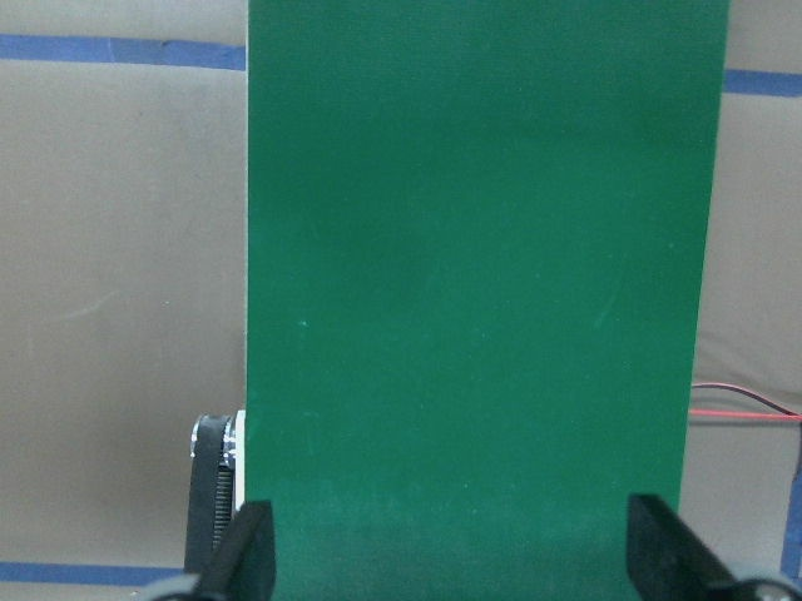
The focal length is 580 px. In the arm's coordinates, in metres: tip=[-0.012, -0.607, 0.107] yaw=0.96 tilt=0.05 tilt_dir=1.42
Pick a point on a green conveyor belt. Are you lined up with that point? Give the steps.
Green conveyor belt: pixel (480, 175)
Going straight down, the gripper lands at: (433, 461)
Offset right in the picture ≈ 0.016 m
Offset up in the picture ≈ 0.094 m
Picture right, in the arm's axes = (cos(yaw), sin(yaw)) = (cos(0.96), sin(0.96)) = (0.574, 0.819)
Picture up, in the arm's axes = (-sin(yaw), cos(yaw)) = (-0.819, 0.574)
Move = offset right · picture right + offset up · picture up = 0.016 · (0.574, 0.819) + 0.094 · (-0.819, 0.574) = (-0.068, 0.067) m
Target = tip + move = (-0.012, -0.607) + (-0.068, 0.067) = (-0.080, -0.540) m
Distance to move = √((-0.068)² + 0.067²) = 0.095 m
Lined up (within 0.02 m)? 0.095 ≥ 0.02, so no
